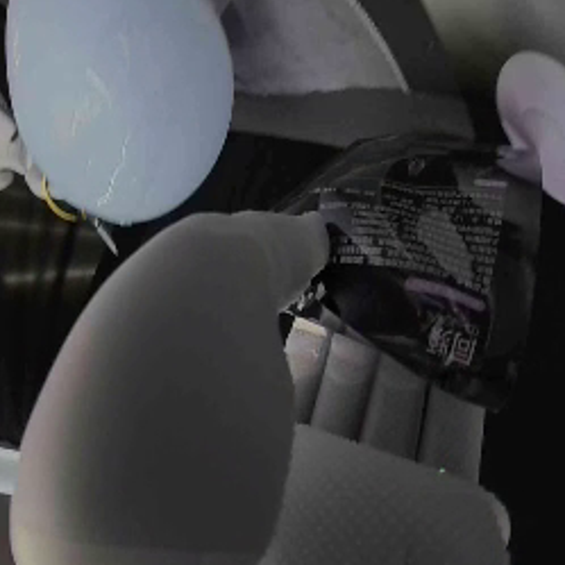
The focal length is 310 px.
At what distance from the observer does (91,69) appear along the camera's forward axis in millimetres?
137

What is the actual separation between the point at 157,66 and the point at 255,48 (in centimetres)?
13.6

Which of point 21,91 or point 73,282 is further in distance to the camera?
point 73,282

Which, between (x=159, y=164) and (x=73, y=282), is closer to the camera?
(x=159, y=164)

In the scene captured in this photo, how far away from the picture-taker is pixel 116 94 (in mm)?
149

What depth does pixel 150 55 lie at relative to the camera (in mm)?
152

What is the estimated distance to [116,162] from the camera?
17.2 cm

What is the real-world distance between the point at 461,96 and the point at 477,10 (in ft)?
0.21

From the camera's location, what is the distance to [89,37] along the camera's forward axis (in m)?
0.13

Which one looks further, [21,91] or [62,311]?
[62,311]

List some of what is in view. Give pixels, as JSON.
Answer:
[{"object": "dark packet", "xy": [418, 262]}]

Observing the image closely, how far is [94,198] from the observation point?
0.614 ft

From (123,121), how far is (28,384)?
1474 mm

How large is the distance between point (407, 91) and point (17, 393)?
1634 millimetres

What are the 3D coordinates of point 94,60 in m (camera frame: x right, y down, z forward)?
(-0.104, -0.102, 0.135)

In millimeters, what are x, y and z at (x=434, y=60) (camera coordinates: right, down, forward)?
(100, -111, 166)

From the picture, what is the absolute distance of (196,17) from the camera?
0.552 ft

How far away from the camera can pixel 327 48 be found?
0.21m
